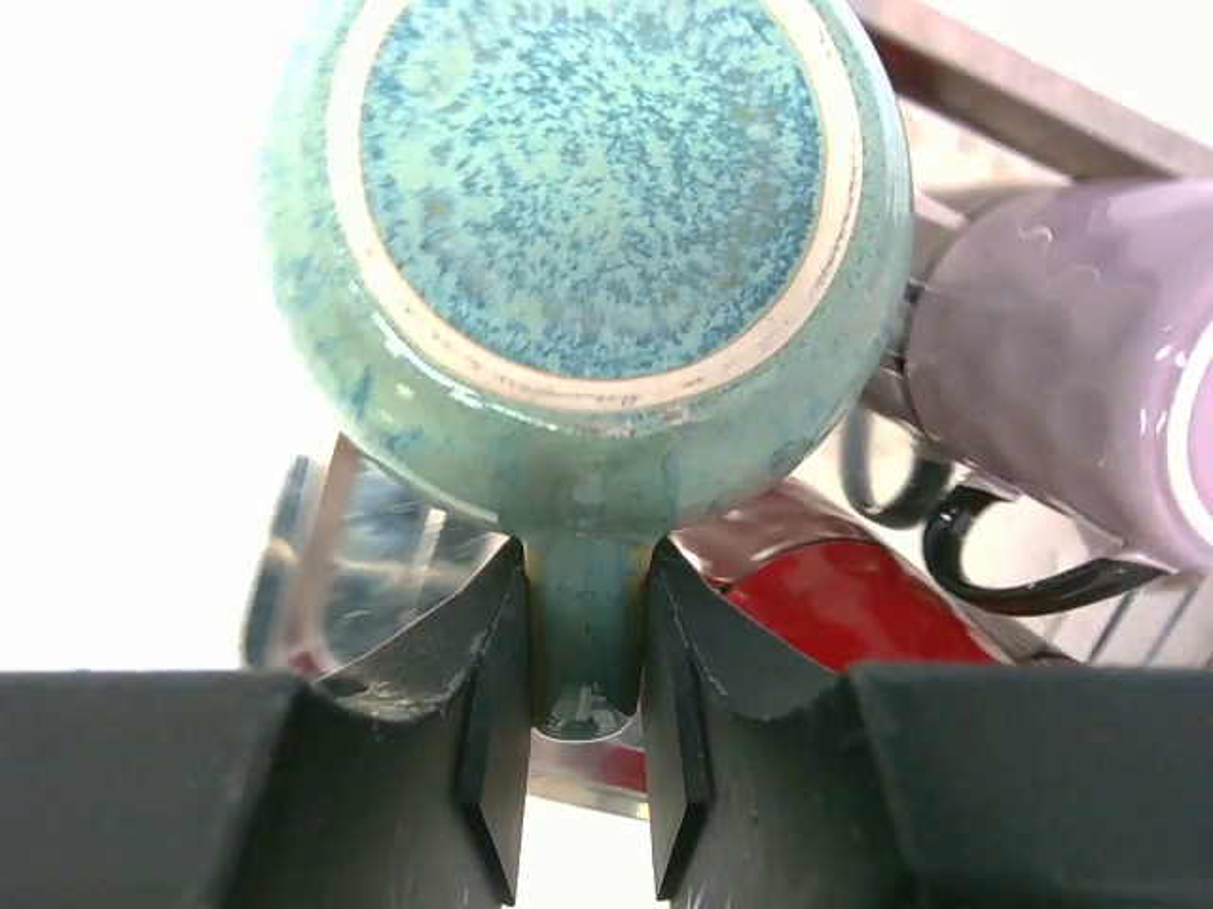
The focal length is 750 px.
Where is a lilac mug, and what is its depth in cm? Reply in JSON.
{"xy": [1058, 341], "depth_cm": 16.4}
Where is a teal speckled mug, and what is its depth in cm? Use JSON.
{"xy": [592, 237], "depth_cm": 10.2}
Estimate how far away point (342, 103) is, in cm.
10.4
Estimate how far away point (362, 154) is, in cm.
10.2
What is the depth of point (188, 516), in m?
0.22
